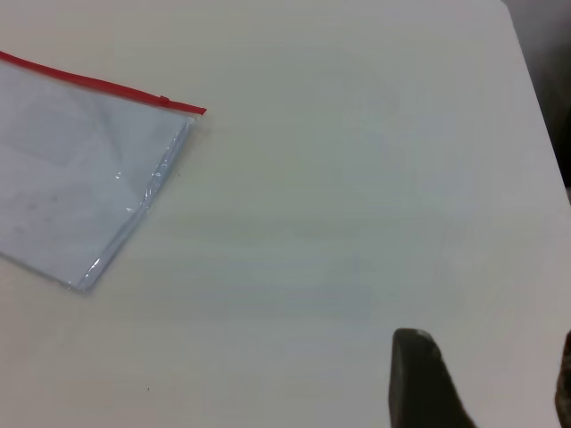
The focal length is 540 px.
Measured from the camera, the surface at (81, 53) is 69.6 cm away.
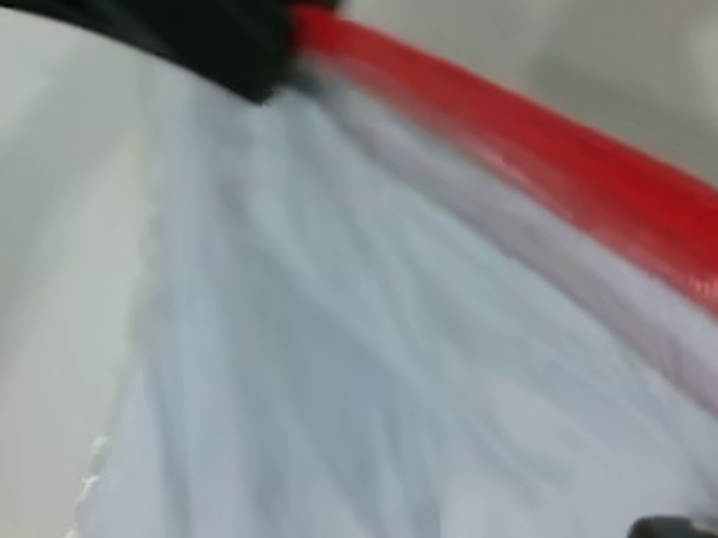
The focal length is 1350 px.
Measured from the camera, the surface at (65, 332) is 44.4 cm away.
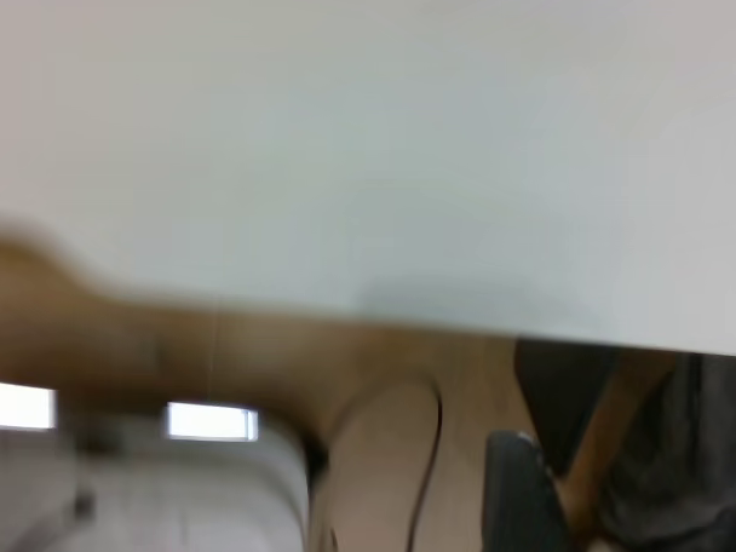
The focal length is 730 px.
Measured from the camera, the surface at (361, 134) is 40.4 cm away.
